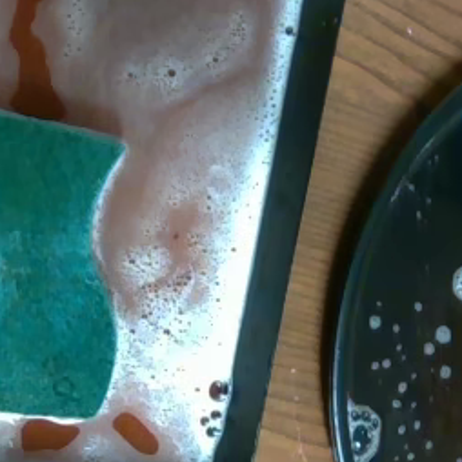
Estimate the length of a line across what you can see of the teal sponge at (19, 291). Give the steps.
Physical span ≈ 11.3 cm
Endpoints: (15, 411), (26, 119)
Apparent span = √((26 − 15)² + (411 − 119)²) = 292 px
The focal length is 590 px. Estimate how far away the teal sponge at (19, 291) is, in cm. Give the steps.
Distance from the camera = focal length × physical span ÷ apparent span = 590 × 11.3 ÷ 292 = 22.8 cm
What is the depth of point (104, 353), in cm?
24.1
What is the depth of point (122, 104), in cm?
25.2
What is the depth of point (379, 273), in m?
0.30
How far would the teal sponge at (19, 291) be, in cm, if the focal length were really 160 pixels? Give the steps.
Distance from the camera = focal length × physical span ÷ apparent span = 160 × 11.3 ÷ 292 = 6.2 cm
